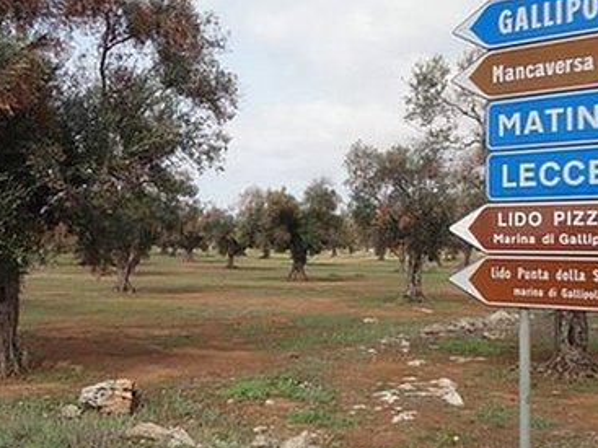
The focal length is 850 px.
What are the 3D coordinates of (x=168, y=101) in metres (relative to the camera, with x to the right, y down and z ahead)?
(-3.24, -3.04, 20.88)

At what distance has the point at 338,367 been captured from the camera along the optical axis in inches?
774

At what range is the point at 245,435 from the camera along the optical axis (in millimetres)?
12564

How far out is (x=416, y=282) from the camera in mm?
44114

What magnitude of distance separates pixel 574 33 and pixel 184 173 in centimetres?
1655

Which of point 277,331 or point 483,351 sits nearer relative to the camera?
point 483,351

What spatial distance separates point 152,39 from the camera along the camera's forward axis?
20863 mm

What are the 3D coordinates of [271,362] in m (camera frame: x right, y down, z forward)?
(-0.68, 3.40, 20.85)

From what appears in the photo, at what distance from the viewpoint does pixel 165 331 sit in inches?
1111

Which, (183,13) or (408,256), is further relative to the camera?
(408,256)

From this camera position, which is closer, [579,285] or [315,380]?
[579,285]

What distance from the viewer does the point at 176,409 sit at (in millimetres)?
14869

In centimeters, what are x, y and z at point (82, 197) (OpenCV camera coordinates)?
(-493, -59, 1909)

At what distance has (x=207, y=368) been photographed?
1985 cm

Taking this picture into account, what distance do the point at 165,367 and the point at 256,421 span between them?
6765 mm

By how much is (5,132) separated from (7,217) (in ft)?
7.04

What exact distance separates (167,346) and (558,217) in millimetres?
19146

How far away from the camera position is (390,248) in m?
45.9

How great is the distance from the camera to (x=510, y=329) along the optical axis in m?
29.0

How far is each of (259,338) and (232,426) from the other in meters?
12.6

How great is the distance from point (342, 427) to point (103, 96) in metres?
10.8

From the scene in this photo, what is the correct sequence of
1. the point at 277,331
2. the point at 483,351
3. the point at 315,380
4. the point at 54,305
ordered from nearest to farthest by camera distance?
the point at 315,380
the point at 483,351
the point at 277,331
the point at 54,305

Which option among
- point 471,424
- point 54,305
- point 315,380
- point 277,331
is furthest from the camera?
point 54,305
